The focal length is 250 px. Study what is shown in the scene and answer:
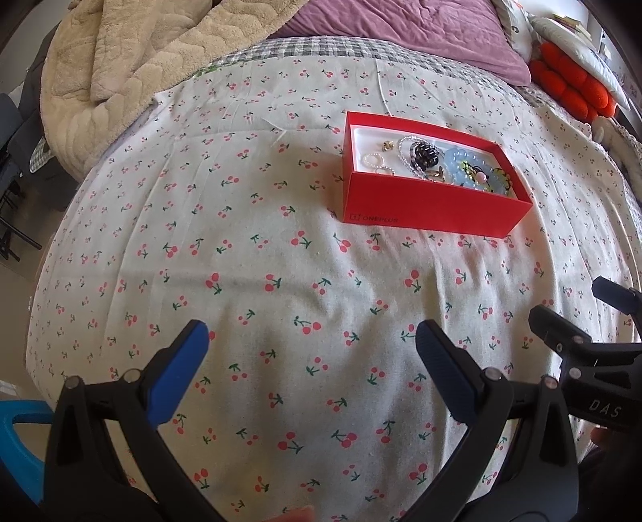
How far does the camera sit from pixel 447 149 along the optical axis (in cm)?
20.1

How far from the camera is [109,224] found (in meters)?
0.232

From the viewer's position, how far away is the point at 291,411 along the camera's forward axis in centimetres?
13.5

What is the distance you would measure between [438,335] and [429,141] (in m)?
0.201

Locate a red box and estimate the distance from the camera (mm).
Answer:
[429,209], 180 mm

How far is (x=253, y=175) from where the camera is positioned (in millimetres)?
230

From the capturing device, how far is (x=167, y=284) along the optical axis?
181mm

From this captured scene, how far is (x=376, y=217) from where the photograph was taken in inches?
7.80

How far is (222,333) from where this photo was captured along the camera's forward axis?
6.38 inches

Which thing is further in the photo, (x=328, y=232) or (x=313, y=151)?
(x=313, y=151)

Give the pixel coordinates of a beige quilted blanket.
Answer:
[120,68]

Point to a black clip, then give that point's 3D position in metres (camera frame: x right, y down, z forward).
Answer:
(425,155), at (0.102, -0.087, 0.190)

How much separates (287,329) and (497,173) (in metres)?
0.249

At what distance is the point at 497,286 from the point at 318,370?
17.2cm

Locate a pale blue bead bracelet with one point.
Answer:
(462, 161)

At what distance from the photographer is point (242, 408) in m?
0.135

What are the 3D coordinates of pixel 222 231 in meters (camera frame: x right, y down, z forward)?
(-0.076, -0.019, 0.203)

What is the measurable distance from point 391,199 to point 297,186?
0.086m

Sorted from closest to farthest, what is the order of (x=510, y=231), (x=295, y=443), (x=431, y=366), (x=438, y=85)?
(x=431, y=366)
(x=295, y=443)
(x=510, y=231)
(x=438, y=85)

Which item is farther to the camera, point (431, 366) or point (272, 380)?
point (272, 380)

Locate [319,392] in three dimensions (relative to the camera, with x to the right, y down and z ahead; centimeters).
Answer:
(0.6, 9.0, 14.1)
